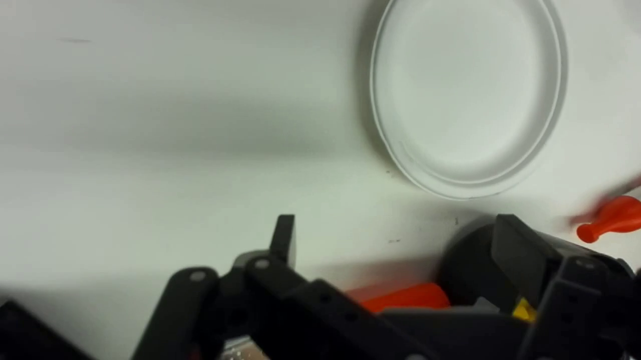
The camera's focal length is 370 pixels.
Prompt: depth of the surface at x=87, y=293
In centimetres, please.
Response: approximately 22.4 cm

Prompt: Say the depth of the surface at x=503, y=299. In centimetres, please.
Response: approximately 23.9 cm

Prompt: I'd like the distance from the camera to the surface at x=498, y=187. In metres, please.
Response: approximately 0.301 m

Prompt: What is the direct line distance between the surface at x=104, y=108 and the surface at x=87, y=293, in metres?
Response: approximately 0.113 m

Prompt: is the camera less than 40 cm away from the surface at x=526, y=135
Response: yes

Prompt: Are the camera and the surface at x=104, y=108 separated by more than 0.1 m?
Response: yes

